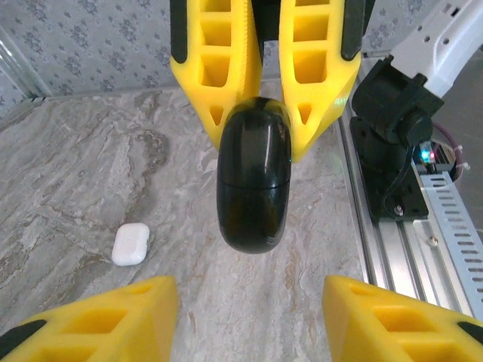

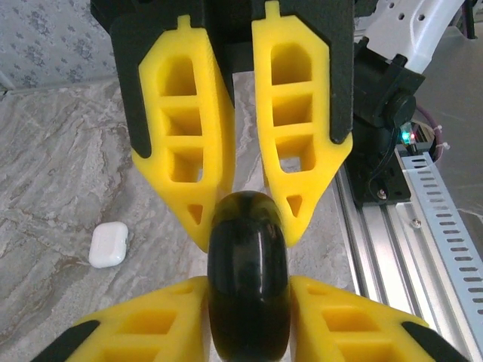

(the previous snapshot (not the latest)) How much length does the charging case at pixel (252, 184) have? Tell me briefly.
Somewhere around 1.9 inches.
